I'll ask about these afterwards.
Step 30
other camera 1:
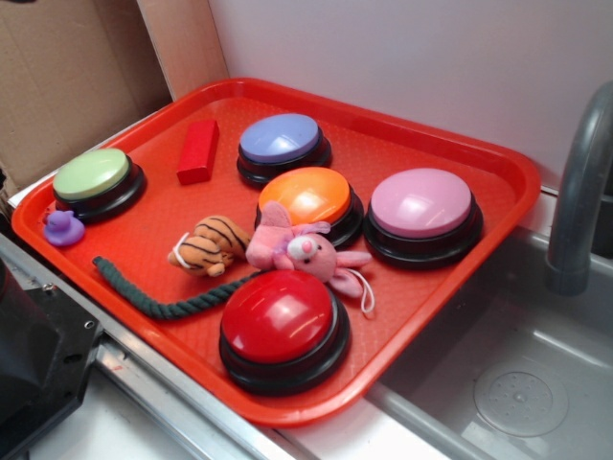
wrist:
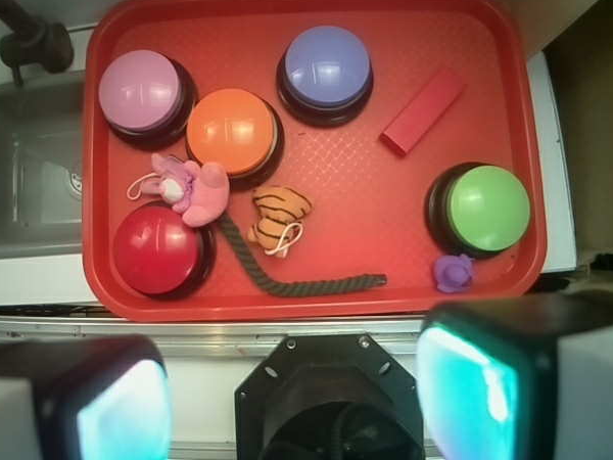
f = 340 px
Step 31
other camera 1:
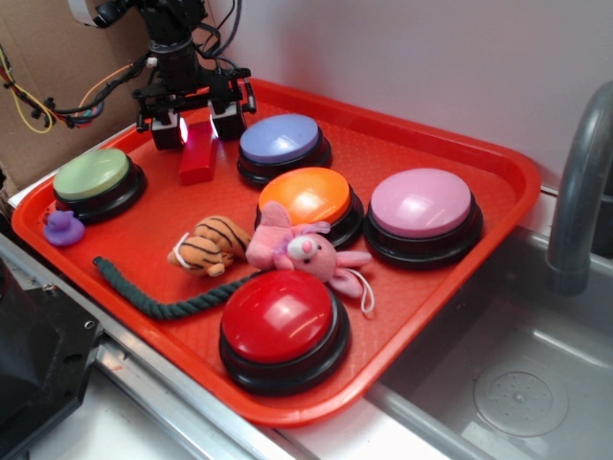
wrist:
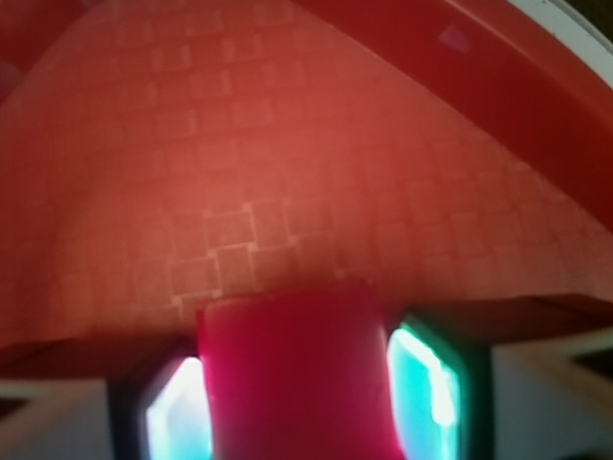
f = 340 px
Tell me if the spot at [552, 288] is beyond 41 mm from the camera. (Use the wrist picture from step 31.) Yep
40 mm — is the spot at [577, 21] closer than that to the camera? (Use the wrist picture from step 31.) Nope
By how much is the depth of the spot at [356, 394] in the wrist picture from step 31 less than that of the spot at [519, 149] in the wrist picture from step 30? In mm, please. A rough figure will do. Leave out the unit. 254
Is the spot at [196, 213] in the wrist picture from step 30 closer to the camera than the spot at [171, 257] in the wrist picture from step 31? Nope
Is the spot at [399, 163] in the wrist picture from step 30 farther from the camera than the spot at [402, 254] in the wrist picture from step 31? Yep
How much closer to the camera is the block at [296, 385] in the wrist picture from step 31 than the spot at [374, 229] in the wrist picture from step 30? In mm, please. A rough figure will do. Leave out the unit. 256
